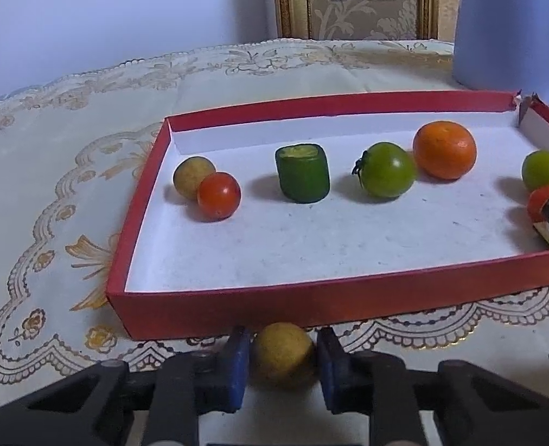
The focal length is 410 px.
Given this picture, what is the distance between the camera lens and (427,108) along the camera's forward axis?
30.8 centimetres

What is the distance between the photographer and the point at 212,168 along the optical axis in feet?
0.829

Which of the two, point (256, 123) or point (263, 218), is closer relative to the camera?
point (263, 218)

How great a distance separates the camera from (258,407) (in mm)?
148

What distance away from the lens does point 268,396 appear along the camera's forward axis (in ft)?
0.497

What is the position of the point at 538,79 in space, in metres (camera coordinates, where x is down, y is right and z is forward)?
(-0.162, 0.289, 0.357)

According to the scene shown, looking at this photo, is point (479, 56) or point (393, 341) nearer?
point (393, 341)

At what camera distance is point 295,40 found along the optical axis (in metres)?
0.606

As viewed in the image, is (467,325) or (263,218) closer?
(467,325)

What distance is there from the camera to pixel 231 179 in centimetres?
24.0

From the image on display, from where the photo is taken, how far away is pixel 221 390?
0.098 m

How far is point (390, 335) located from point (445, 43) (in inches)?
23.25

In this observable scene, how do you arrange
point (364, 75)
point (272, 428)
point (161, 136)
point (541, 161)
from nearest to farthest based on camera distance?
point (272, 428) → point (541, 161) → point (161, 136) → point (364, 75)

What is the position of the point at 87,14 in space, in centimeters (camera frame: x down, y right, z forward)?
(-47.4, -42.4, 75.5)

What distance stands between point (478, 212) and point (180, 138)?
0.732 feet

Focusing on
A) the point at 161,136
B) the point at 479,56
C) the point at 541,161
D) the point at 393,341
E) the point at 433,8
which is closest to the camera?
the point at 393,341

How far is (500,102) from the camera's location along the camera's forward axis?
307mm

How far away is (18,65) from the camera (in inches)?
30.01

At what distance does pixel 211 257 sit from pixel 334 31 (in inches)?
31.05

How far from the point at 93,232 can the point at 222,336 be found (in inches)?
4.91

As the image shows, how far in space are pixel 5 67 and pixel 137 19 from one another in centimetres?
34.3

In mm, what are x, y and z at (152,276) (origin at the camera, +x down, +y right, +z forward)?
(28, -65, 208)

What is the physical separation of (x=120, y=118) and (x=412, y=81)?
0.328m
